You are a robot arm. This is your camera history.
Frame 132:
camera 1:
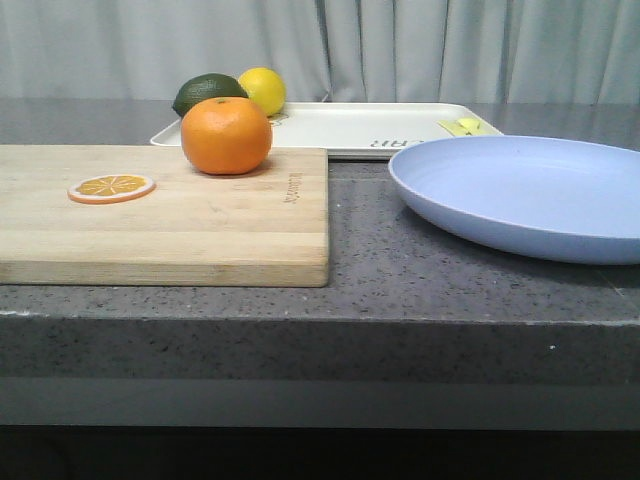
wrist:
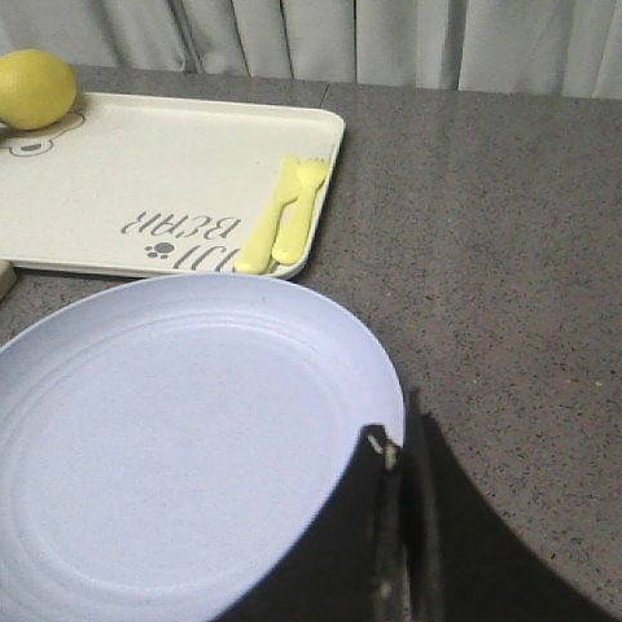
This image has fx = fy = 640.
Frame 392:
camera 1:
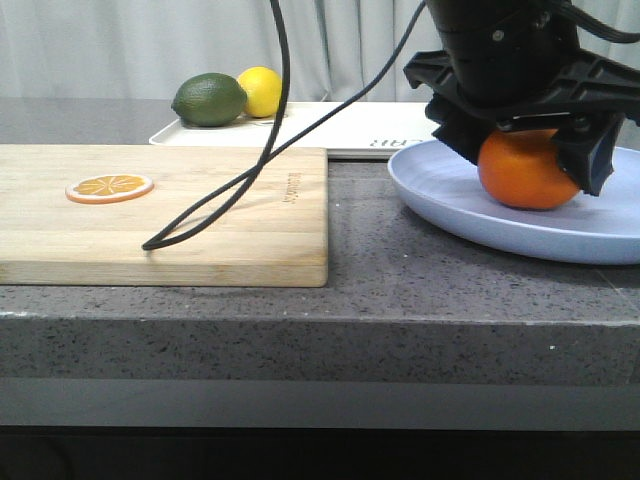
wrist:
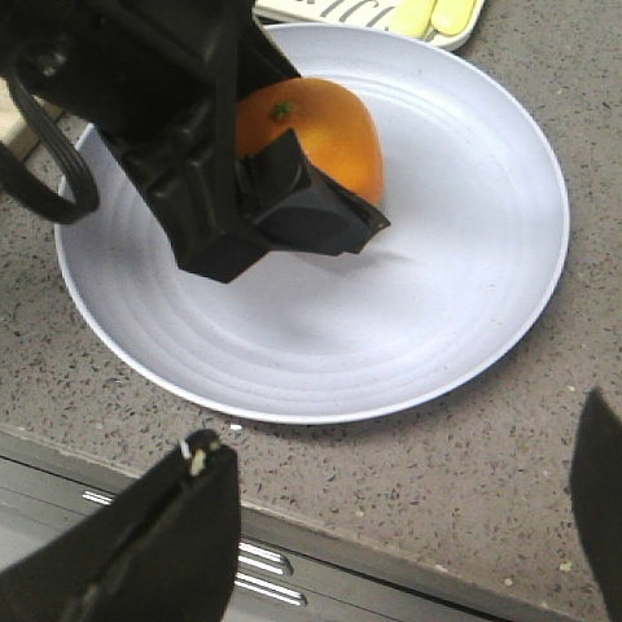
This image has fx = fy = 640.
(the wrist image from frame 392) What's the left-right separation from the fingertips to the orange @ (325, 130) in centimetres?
left: 3.0

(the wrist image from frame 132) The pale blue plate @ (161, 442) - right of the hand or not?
nope

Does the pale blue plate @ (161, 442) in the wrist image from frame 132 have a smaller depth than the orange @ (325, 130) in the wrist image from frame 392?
nope

